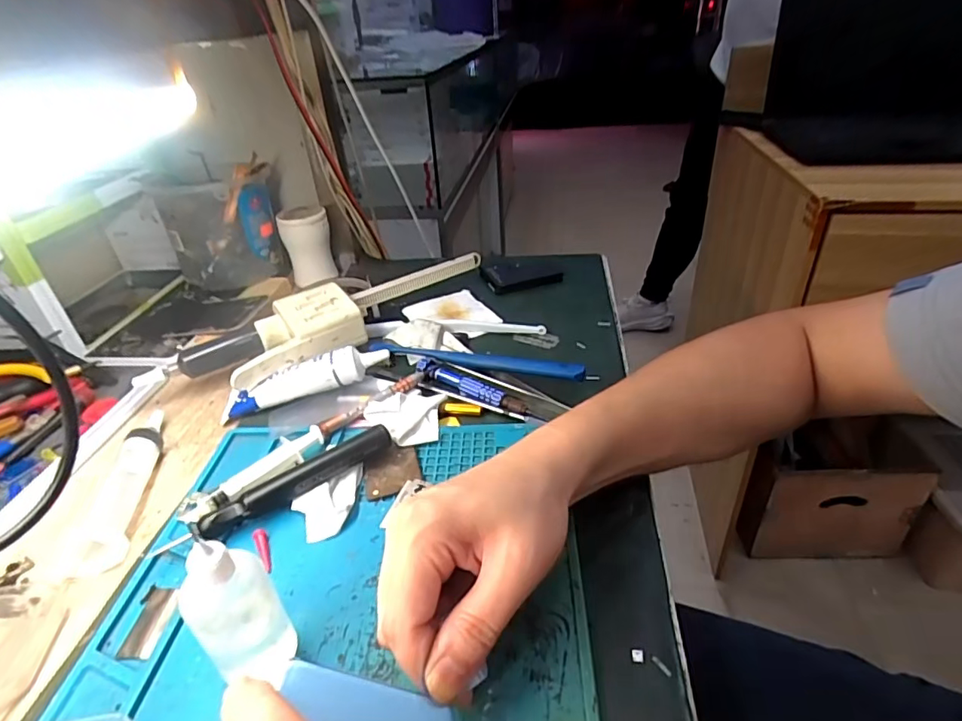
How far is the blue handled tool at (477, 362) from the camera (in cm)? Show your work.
Opposite edges: (367, 348), (586, 374)
Physical size parallel to the image plane ≈ 18.4 cm
Size in the image = √((586 - 367)² + (374 - 348)²) = 221 px
Focal length ≈ 530 px
Depth = focal length · physical size / size in the image = 530 · 18.4 / 221 = 44.1 cm
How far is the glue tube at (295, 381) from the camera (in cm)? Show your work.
Opposite edges: (226, 405), (390, 354)
Physical size parallel to the image plane ≈ 13.8 cm
Size in the image = √((390 - 226)² + (405 - 354)²) = 172 px
Depth = focal length · physical size / size in the image = 530 · 13.8 / 172 = 42.5 cm
